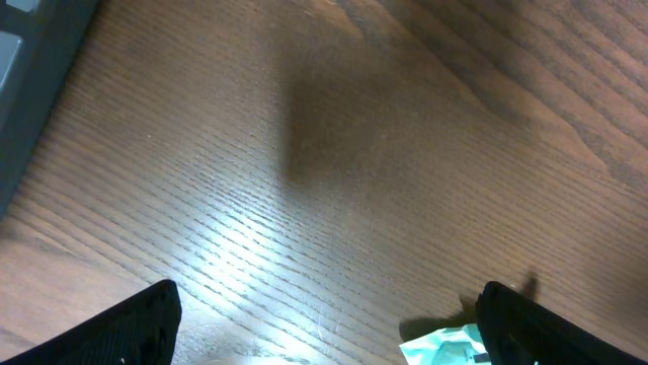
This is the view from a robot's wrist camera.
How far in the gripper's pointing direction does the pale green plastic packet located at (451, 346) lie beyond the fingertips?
0.061 meters.
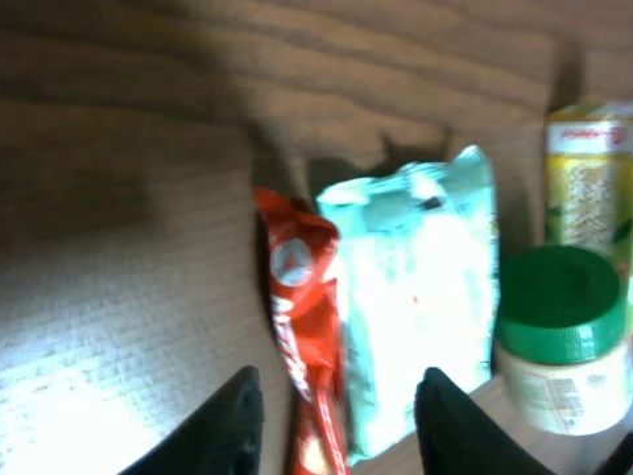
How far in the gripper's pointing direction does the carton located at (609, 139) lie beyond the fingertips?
0.154 meters.
